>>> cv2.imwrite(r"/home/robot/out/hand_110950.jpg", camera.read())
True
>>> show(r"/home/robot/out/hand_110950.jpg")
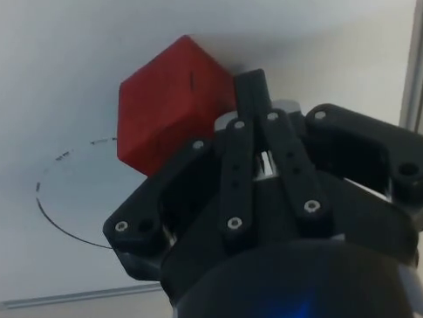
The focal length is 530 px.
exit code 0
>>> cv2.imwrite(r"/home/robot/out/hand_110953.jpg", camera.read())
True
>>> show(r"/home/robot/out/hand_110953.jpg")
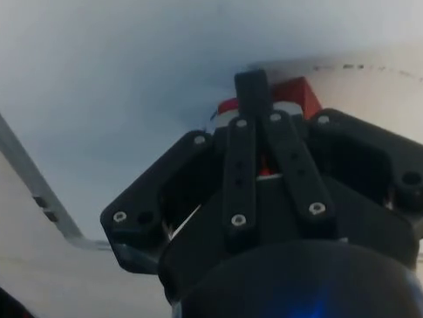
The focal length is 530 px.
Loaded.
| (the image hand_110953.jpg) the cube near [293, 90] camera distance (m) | 0.263 |
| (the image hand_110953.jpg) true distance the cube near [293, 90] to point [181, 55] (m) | 0.058 |
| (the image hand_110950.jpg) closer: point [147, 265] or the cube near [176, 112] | point [147, 265] |
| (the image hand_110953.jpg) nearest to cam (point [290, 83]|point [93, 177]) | point [290, 83] |
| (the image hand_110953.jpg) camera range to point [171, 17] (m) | 0.244 |
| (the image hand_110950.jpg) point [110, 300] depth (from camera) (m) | 0.538 |
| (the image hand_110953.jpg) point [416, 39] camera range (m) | 0.243 |
